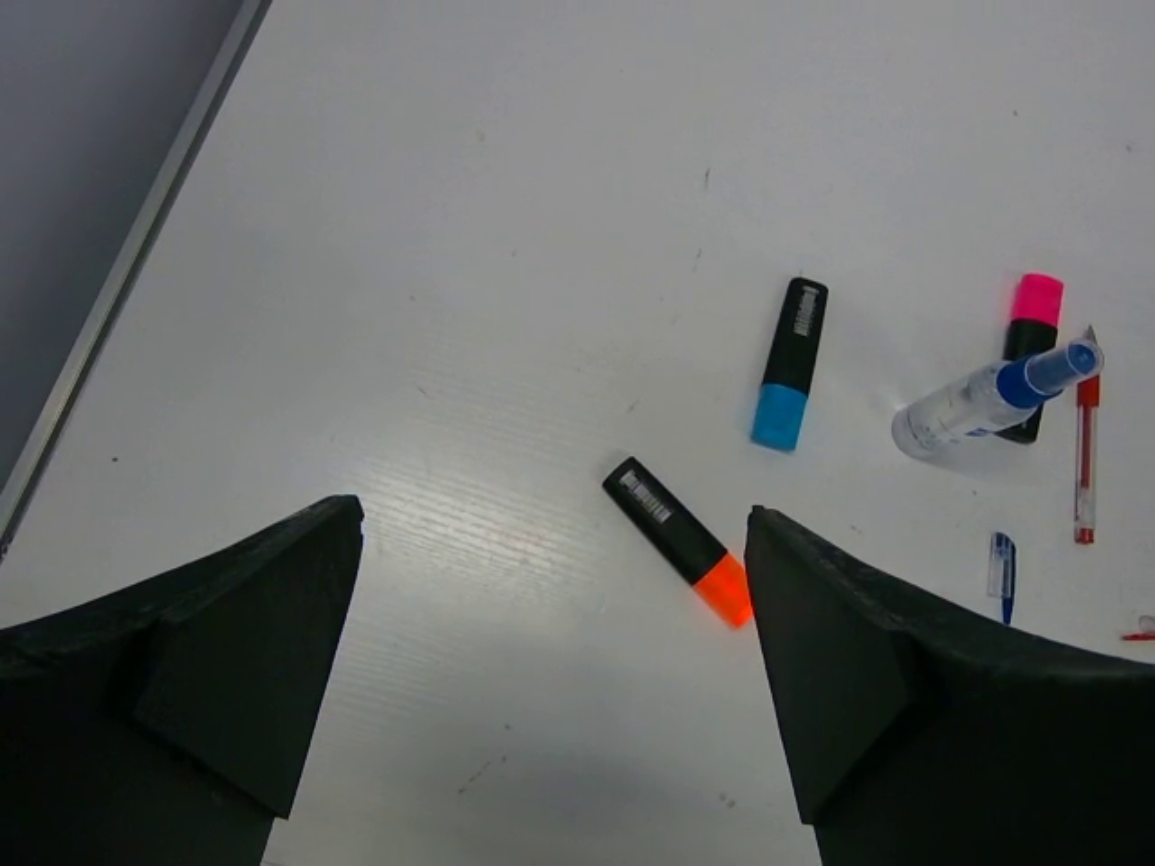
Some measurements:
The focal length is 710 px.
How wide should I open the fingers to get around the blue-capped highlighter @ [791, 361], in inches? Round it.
1 inch
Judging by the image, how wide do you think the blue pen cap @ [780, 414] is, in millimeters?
25 millimeters
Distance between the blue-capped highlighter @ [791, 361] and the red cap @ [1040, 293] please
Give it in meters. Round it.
0.17 meters
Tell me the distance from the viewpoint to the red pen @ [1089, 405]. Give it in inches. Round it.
17 inches
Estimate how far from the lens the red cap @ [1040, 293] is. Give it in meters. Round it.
0.43 meters
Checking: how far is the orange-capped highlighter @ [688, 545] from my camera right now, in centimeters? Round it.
37 centimeters
